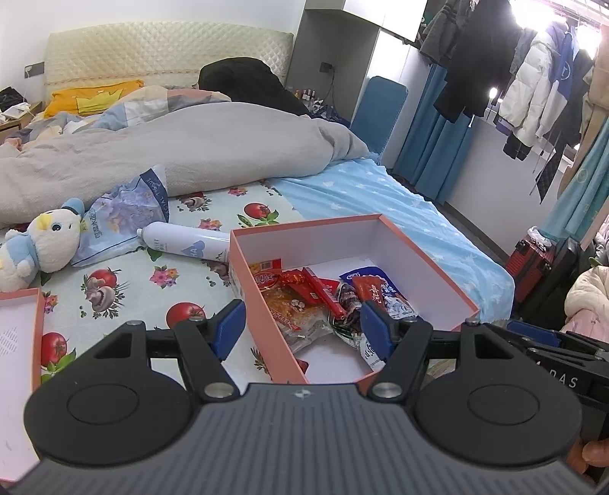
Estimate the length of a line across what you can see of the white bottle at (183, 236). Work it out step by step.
Actual span: about 5.7 cm
Endpoints: (181, 255), (185, 226)
Apparent span = sqrt((185 - 181)^2 + (255 - 226)^2) = 29 px
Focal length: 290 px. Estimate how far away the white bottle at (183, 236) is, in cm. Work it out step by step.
Depth = focal length * actual span / apparent span = 290 * 5.7 / 29 = 57.0 cm
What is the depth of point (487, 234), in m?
2.122
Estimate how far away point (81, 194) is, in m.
0.513
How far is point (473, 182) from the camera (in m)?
2.143
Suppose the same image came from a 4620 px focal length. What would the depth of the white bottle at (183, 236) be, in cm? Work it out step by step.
Depth = focal length * actual span / apparent span = 4620 * 5.7 / 29 = 908.1 cm
